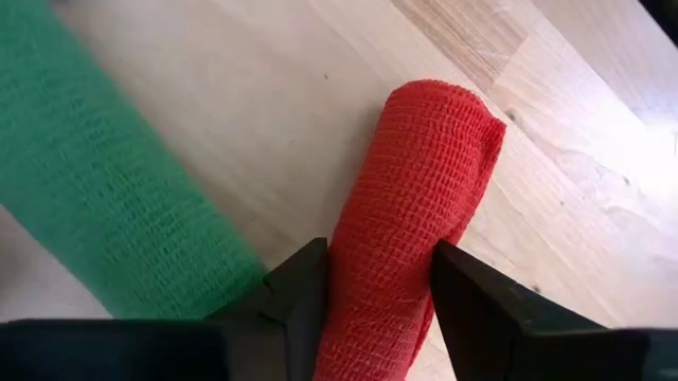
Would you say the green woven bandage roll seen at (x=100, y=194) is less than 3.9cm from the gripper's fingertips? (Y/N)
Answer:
N
